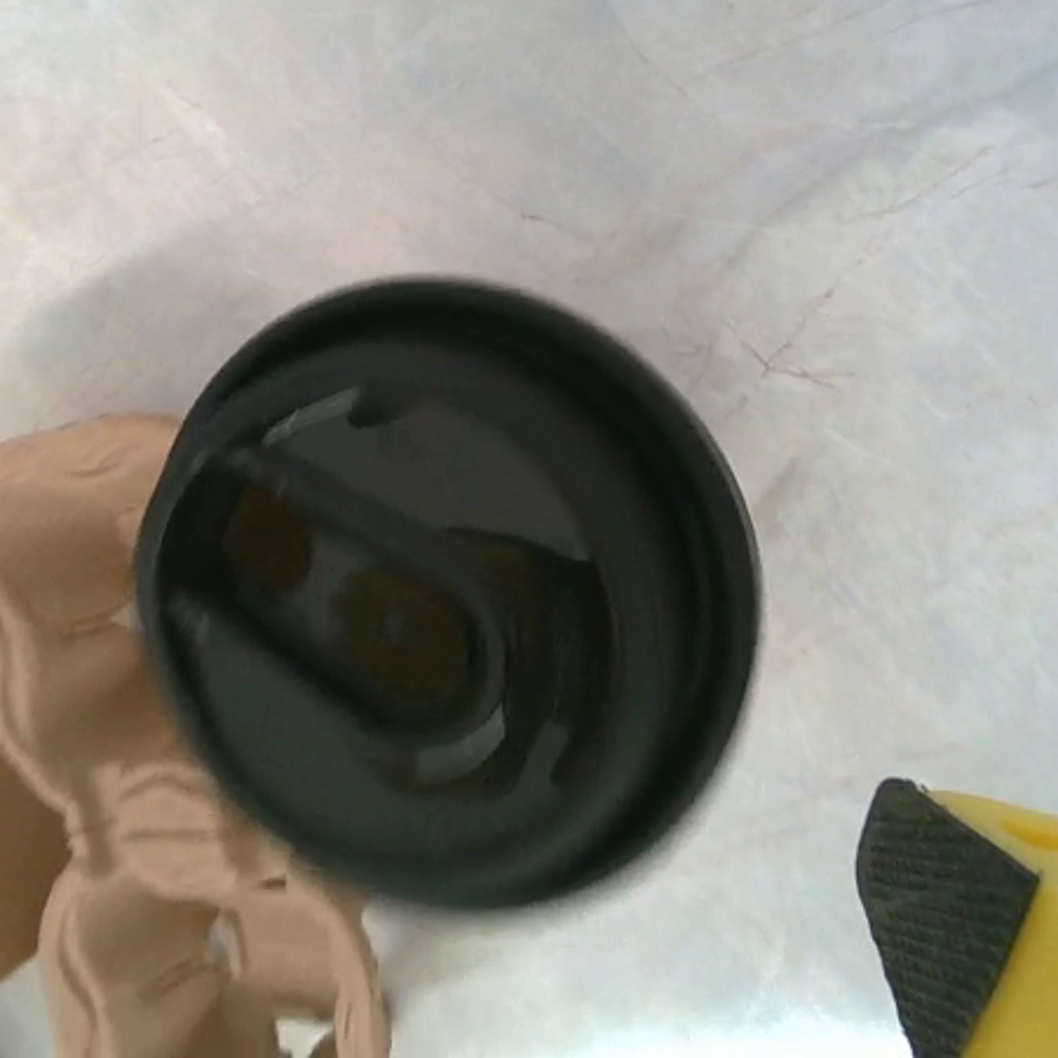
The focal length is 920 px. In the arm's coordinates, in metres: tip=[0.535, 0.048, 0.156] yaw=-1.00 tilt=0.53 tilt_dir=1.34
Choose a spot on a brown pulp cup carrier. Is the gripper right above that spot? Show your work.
Brown pulp cup carrier: at (186, 934)
Where the gripper would land: (477, 769)
Error right in the picture ≈ -0.128 m
Error up in the picture ≈ -0.113 m
Picture right, in the arm's axes = (cos(yaw), sin(yaw)) = (cos(-1.00), sin(-1.00)) = (0.540, -0.841)
Picture up, in the arm's axes = (-sin(yaw), cos(yaw)) = (0.841, 0.540)
Move = error right × picture right + error up × picture up = -0.128 × (0.540, -0.841) + (-0.113) × (0.841, 0.540) = (-0.164, 0.047) m
Goal = tip + move = (0.535, 0.048) + (-0.164, 0.047) = (0.371, 0.095) m
Length of the move = √((-0.164)² + 0.047²) = 0.171 m
Lined up (within 0.02 m)? 0.171 ≥ 0.02, so no
